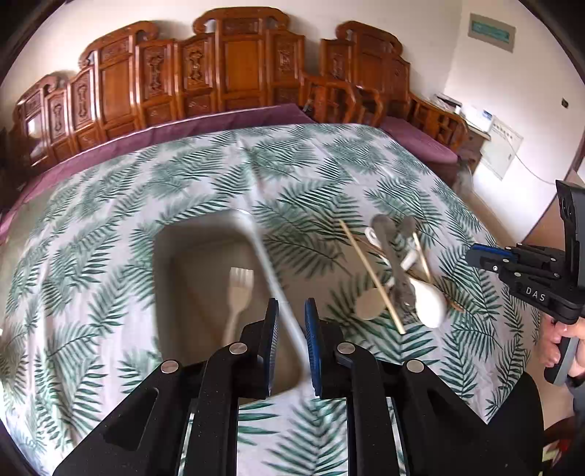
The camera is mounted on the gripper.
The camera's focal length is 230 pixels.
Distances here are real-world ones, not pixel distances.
Measure how far the spot at pixel (311, 226) and the spot at pixel (226, 81) are from each other.
The Euclidean distance from the spot at pixel (311, 226) to the spot at pixel (226, 81) measures 108.1 centimeters.
Where along the depth axis is the spot at pixel (375, 348), counting from the camera?
From the lens, the spot at pixel (375, 348) is about 22.2 centimeters away.
Guess how far the spot at pixel (128, 143) is from the lens.
By my estimate, the spot at pixel (128, 143) is 75.7 centimeters from the camera.
Identify whichever of the spot at pixel (226, 81) and the spot at pixel (210, 219) lies farther from the camera.
Comparing the spot at pixel (226, 81) with the spot at pixel (210, 219), the object at greater depth is the spot at pixel (226, 81).
